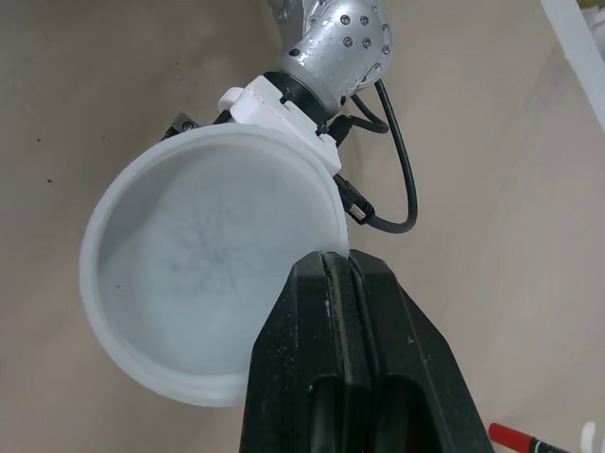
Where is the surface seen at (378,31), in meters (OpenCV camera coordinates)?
(0.043, -0.113, 0.212)

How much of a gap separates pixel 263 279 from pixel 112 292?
1.59 inches

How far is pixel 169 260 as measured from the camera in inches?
4.06

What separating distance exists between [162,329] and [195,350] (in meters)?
0.010

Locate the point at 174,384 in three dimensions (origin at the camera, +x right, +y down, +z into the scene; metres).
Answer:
(-0.031, 0.038, 0.088)

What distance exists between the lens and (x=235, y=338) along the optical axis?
10.4cm

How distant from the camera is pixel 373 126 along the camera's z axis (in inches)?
10.64

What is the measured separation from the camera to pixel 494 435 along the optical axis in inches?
15.34

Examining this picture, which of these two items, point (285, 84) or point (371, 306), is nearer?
point (371, 306)

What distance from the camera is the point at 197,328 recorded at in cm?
10.3

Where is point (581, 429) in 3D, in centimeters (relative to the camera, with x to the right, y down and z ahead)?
(38.6, 28.1, 50.8)

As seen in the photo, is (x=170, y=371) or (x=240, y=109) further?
(x=240, y=109)

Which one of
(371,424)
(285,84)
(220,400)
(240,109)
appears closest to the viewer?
(371,424)

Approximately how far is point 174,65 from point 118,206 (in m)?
0.181

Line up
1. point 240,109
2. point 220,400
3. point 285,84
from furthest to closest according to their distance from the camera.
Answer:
point 285,84, point 240,109, point 220,400

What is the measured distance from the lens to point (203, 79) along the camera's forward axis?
0.804ft

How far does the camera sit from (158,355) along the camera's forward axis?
93 millimetres

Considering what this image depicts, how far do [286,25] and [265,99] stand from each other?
0.120 metres

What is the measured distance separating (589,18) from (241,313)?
2.374ft

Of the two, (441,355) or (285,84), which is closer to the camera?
(441,355)

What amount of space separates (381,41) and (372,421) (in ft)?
0.695

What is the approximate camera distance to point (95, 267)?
86 mm

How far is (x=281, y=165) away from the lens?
0.332ft
